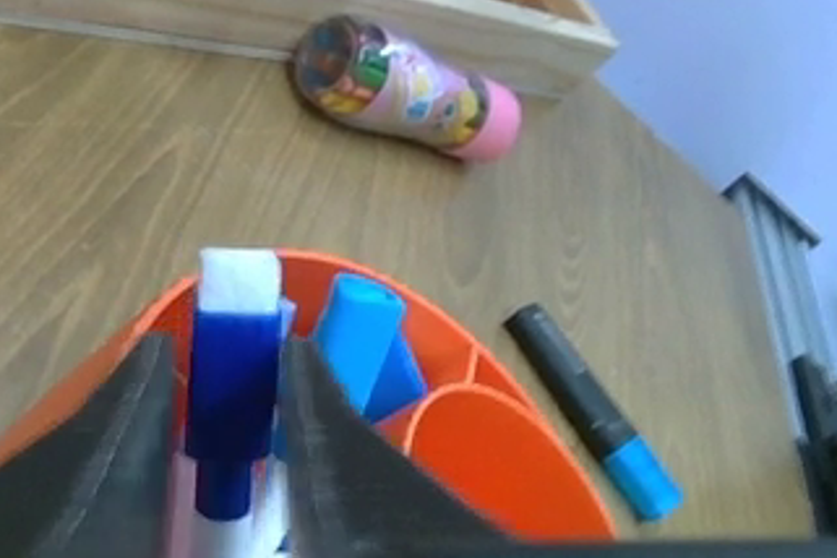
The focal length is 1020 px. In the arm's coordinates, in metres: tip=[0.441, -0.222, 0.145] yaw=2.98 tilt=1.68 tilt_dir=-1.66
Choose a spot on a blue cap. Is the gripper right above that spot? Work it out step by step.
Blue cap: pixel (235, 348)
Going straight down, the gripper lands at: (229, 357)
Gap right in the image ≈ -0.002 m
Gap up in the image ≈ -0.001 m
Image right, in the arm's axes = (cos(yaw), sin(yaw)) = (cos(2.98), sin(2.98)) = (-0.987, 0.161)
Image up, in the arm's axes = (-sin(yaw), cos(yaw)) = (-0.161, -0.987)
Move = gap right × image right + gap up × image up = -0.002 × (-0.987, 0.161) + (-0.001) × (-0.161, -0.987) = (0.002, 0.001) m
Goal = tip + move = (0.441, -0.222) + (0.002, 0.001) = (0.443, -0.221) m
Distance to move = √(0.002² + 0.001²) = 0.002 m
Lined up (within 0.02 m)? 0.002 < 0.02, so yes
